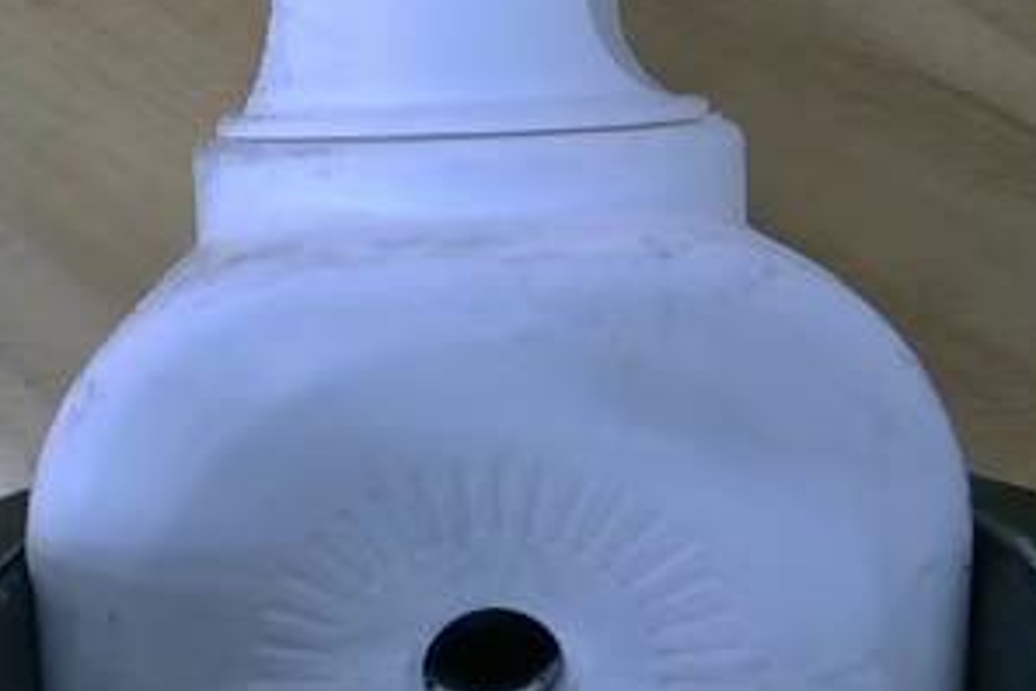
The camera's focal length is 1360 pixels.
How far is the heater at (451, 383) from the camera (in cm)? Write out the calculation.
Physical size ≈ 5.0 cm
Endpoints: (74, 383), (929, 383)
Apparent size = 929 - 74 = 855 px
Distance from the camera = focal length · physical size / apparent size = 1360 · 5.0 / 855 = 8.0 cm
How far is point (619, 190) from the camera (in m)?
0.078
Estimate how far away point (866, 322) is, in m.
0.077
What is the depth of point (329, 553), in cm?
7.9
